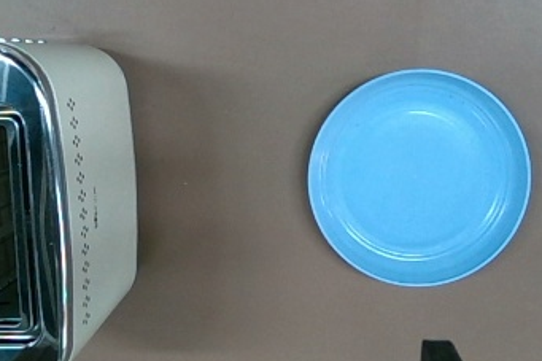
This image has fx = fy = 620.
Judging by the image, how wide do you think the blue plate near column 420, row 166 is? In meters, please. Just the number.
0.197
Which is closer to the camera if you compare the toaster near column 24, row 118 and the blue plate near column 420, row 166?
toaster
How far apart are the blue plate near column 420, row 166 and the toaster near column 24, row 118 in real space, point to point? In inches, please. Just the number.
13.4
